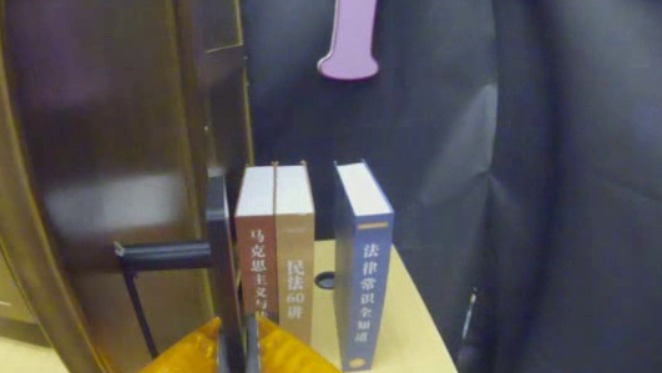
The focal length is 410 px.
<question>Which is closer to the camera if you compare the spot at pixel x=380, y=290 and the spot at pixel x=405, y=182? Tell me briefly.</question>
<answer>The spot at pixel x=380, y=290, I think.</answer>
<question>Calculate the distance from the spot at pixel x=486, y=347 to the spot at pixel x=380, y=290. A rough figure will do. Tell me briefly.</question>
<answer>Best guess: 72cm.</answer>
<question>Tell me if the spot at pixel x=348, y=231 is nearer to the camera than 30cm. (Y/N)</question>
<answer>N</answer>
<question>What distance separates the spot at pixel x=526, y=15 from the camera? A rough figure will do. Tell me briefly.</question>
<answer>The camera is 68cm from the spot at pixel x=526, y=15.</answer>
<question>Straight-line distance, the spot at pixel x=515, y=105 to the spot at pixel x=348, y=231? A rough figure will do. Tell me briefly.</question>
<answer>~62cm</answer>
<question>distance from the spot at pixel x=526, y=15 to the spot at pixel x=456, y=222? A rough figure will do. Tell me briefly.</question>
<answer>Just about 61cm.</answer>
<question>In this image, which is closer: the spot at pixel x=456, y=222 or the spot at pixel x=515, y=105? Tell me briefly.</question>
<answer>The spot at pixel x=515, y=105 is closest.</answer>
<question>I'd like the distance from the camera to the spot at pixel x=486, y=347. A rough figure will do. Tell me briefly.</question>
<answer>Its depth is about 92cm.</answer>
